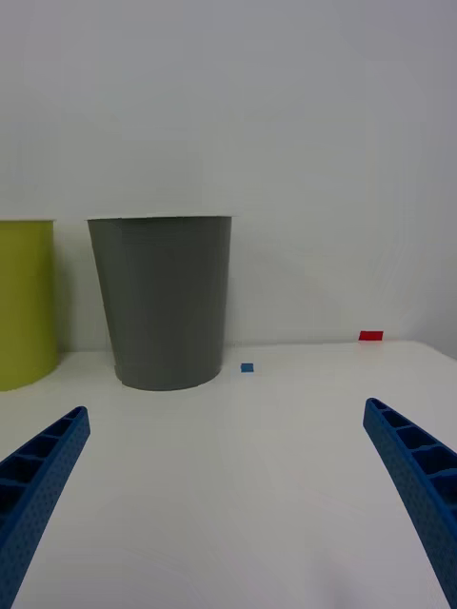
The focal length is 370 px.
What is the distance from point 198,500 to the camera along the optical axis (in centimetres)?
30.0

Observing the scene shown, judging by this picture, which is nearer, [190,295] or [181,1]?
[190,295]

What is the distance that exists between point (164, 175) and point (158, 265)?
0.231 meters

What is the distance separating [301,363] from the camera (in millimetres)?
597

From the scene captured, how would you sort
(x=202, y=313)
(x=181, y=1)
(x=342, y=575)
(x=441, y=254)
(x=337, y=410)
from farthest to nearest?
(x=441, y=254) → (x=181, y=1) → (x=202, y=313) → (x=337, y=410) → (x=342, y=575)

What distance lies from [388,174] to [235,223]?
0.891ft

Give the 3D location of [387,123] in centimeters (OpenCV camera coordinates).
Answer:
(26.1, -29.8, 60.4)

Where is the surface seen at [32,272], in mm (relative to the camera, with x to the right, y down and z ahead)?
(-263, -44, 502)

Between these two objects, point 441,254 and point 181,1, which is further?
point 441,254

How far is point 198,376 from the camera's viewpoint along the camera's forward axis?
51.4 cm

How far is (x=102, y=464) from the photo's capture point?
0.347 m

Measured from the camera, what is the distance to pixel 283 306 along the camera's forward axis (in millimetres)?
681

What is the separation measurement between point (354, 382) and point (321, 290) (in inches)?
8.04

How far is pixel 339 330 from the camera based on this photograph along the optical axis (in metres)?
0.699

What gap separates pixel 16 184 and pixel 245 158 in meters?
0.373

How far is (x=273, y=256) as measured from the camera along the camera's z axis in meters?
0.655

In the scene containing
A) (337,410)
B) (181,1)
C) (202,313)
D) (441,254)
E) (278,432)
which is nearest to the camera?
(278,432)

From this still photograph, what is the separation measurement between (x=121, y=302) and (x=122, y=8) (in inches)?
17.24

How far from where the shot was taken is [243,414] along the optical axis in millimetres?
436

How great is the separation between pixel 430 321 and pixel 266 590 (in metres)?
0.615

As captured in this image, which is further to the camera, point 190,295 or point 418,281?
point 418,281

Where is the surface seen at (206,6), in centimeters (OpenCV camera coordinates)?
(-3.1, -44.4, 54.7)

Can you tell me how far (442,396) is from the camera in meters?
0.473
